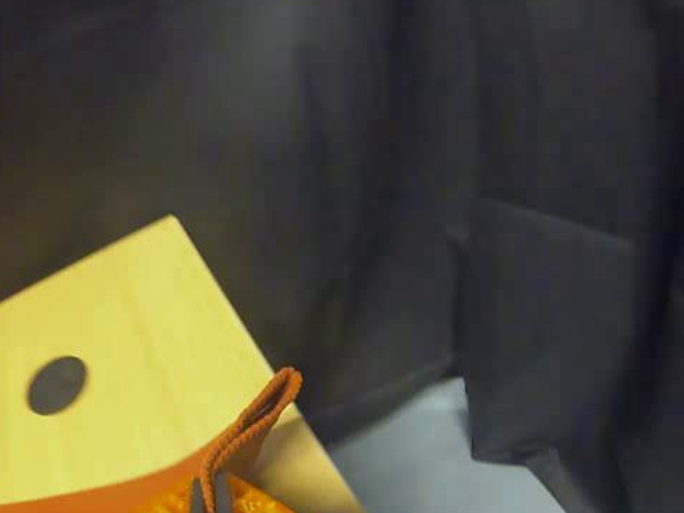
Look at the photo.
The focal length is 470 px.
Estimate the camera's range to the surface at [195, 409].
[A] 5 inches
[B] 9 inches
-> B
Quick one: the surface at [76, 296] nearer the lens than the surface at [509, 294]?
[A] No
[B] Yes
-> B
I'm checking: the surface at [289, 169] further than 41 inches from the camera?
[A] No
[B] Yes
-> A
